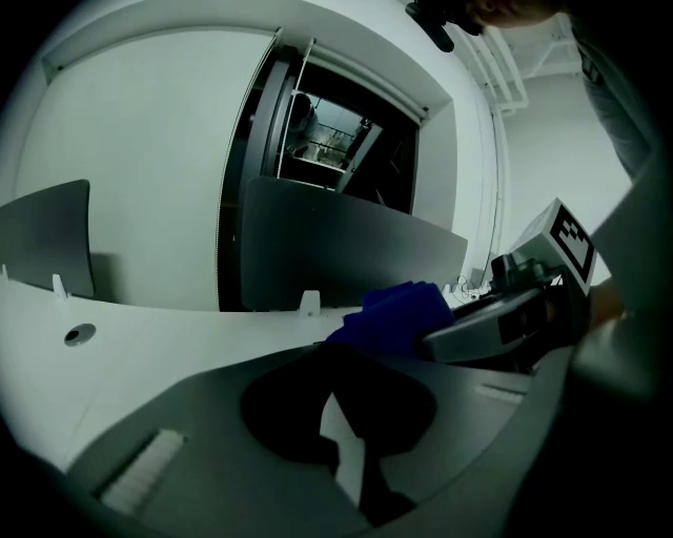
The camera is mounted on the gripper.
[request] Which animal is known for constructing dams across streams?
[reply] The beaver.
[request] Give me the range from the camera to the dark grey panel at [346, 252].
[reply] ~0.322 m
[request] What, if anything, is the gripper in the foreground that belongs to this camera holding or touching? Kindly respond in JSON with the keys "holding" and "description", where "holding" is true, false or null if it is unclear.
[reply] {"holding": null, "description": "A dark shape lies between the jaws, but it is unclear whether it is a held object or part of the gripper."}
[request] How far off is the spot at [417, 294] from whoever took this picture?
[reply] ~0.112 m
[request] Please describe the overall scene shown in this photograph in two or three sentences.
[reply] The photograph is a wide-angle view of a white desk with dark upright divider panels, in front of a window partly covered by a pale blind. A person at the right is partly visible beside a handheld device bearing a black-and-white square marker, and a blue cloth-like item lies next to it. The gripper's dark jaws occupy the foreground.
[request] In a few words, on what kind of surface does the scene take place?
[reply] A white desk or tabletop.
